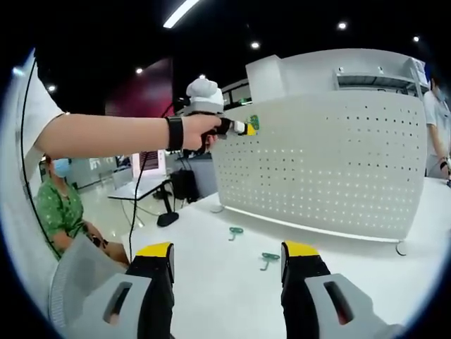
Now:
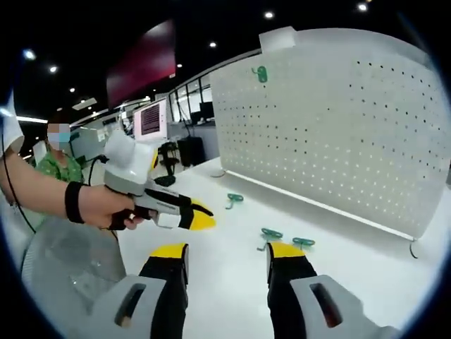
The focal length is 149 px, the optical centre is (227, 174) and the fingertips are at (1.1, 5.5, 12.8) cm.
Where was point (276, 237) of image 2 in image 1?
[275, 259]
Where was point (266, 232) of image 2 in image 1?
[265, 255]
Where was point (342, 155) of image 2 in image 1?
[333, 177]
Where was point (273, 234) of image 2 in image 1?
[272, 256]
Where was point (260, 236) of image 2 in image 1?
[261, 259]
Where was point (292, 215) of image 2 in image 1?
[288, 239]
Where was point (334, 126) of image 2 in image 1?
[323, 155]
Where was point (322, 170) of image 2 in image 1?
[317, 193]
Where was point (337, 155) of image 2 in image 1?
[329, 178]
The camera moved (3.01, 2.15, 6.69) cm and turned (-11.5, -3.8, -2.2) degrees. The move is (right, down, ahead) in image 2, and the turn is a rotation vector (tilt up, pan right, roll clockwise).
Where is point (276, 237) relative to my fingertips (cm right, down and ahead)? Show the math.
In image 1: (275, 259)
Lens distortion: too large to triangulate
Depth ≈ 26.0 cm
Right of the camera ≈ 9.5 cm
Down from the camera ≈ 12.1 cm
Offset = (right, down, depth) - fingertips = (9.5, 12.1, 26.0) - (1.1, 5.5, 12.8) = (8.4, 6.6, 13.2) cm
Between the fingers? no
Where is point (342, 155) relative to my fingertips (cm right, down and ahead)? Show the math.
In image 1: (333, 177)
Lens distortion: too large to triangulate
Depth ≈ 23.7 cm
Right of the camera ≈ 23.3 cm
Down from the camera ≈ -4.0 cm
Offset = (right, down, depth) - fingertips = (23.3, -4.0, 23.7) - (1.1, 5.5, 12.8) = (22.2, -9.5, 10.9) cm
Between the fingers? no
